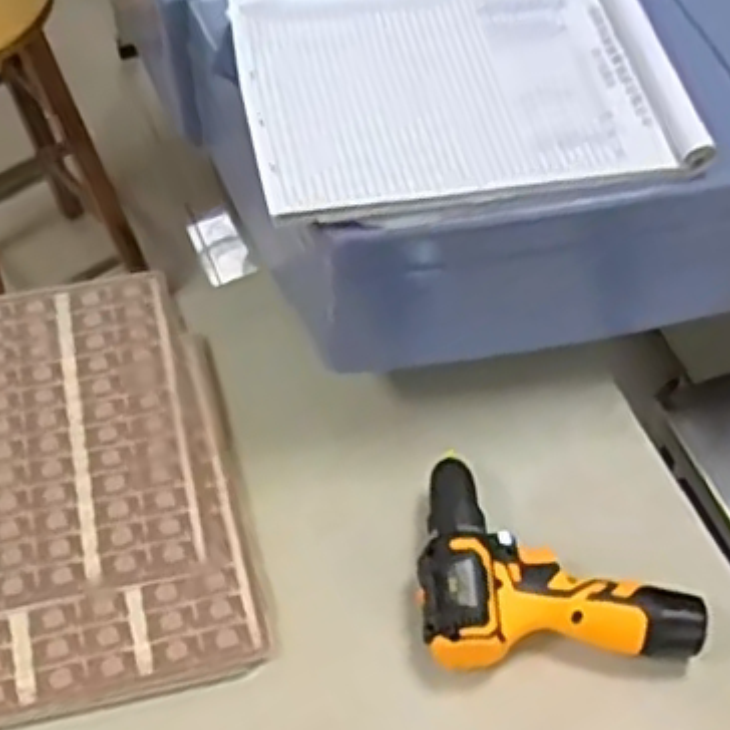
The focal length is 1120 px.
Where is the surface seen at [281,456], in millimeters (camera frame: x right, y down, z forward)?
(-67, 74, 897)

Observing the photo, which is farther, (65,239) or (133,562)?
(65,239)

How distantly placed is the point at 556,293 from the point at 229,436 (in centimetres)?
31.5

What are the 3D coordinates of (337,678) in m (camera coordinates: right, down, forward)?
(-0.019, 0.225, 0.788)

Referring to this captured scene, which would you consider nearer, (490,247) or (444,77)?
(444,77)

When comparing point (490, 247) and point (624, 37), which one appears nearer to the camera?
point (624, 37)

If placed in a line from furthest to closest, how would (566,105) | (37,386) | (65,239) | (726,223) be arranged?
(65,239) > (726,223) > (37,386) > (566,105)

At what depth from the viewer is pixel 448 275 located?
0.96 metres

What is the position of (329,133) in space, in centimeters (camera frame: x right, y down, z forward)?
(-2.5, -16.2, 80.5)

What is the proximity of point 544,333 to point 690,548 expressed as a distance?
24.2 centimetres

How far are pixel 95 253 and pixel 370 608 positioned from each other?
1.34 m

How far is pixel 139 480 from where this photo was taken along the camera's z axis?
2.870ft

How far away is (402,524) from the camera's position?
850mm

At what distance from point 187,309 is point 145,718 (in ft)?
1.22

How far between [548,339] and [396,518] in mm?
244

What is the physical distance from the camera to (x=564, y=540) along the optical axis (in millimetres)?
864

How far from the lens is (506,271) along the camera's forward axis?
0.97 m

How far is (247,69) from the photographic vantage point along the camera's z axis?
0.81 m

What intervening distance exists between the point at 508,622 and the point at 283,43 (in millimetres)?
443

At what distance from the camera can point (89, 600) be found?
0.82 metres

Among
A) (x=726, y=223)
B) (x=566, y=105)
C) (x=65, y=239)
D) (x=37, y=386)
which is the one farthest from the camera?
(x=65, y=239)

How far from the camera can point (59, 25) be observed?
2085 millimetres

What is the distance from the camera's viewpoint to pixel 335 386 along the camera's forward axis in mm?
949
